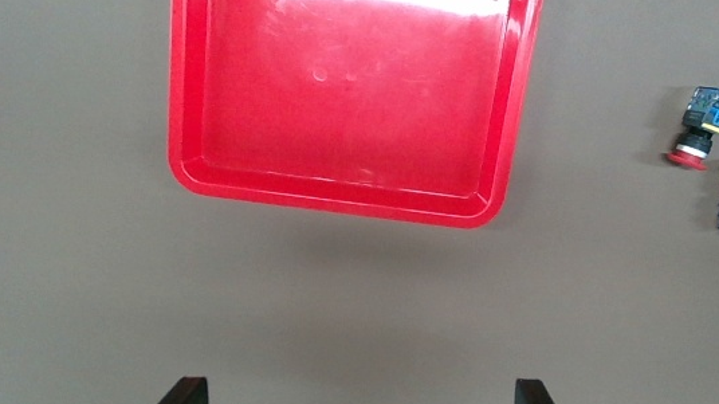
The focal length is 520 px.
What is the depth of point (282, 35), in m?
0.499
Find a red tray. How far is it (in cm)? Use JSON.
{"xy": [350, 69], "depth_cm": 50.8}
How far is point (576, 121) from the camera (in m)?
0.526
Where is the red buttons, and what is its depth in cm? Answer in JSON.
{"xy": [703, 125], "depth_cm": 49.7}
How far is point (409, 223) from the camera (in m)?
0.551
